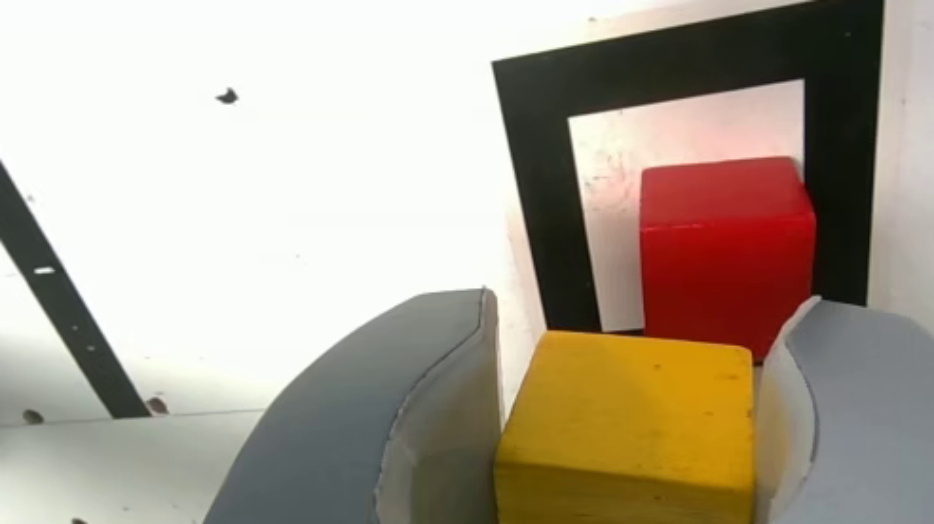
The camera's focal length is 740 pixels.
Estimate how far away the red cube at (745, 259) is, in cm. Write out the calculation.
Real size: about 3.9 cm
Endpoints: (642, 259), (811, 259)
Size in pixels = 811 - 642 = 169 px
Depth = focal length * real size / size in pixels = 740 * 3.9 / 169 = 17.1 cm
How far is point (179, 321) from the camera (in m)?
0.27
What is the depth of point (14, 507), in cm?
35.7
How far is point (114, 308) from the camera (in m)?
0.27
